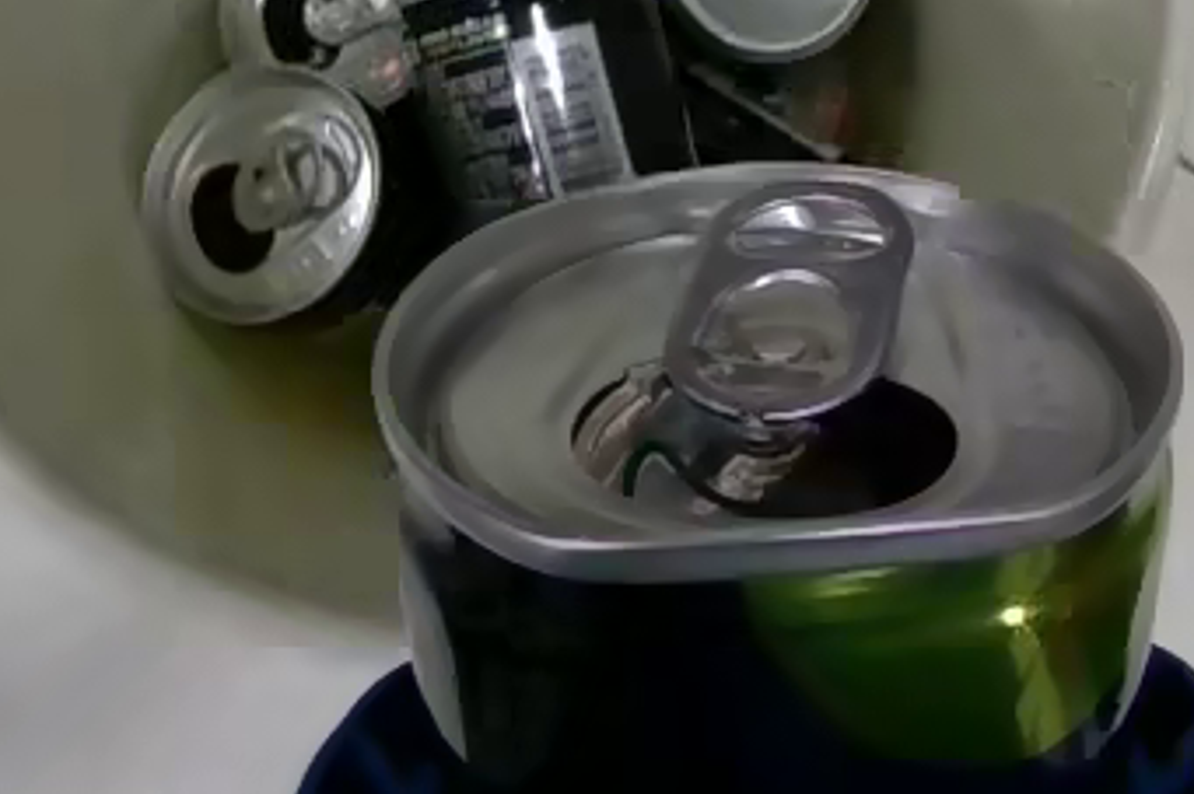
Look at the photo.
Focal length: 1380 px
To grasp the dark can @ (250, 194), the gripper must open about 4.9cm.
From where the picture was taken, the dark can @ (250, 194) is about 27.6cm away.
